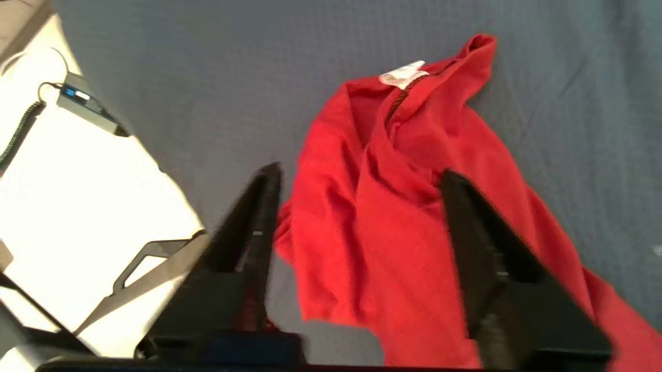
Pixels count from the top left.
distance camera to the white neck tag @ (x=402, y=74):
0.220 m.
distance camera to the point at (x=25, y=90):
1.268 m.
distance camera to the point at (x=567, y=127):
0.220 m.
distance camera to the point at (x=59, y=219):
1.224 m.
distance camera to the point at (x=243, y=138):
0.275 m.
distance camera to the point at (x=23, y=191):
1.286 m.
